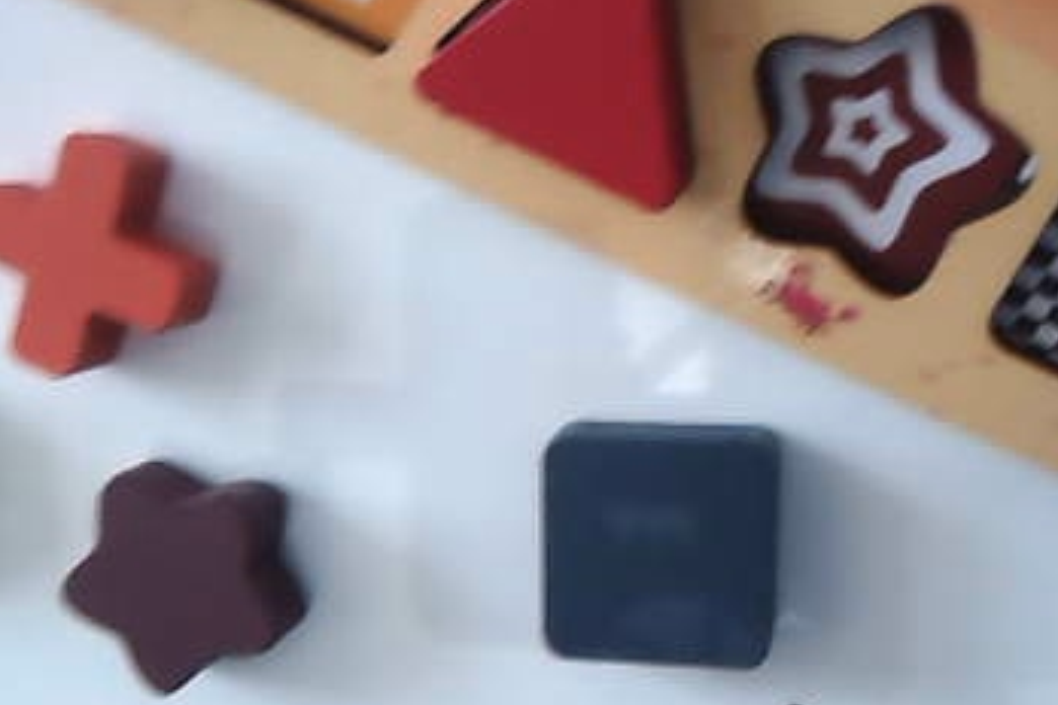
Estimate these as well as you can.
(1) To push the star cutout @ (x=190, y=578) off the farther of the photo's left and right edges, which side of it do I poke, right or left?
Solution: left
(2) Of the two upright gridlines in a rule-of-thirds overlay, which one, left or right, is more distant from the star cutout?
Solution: right
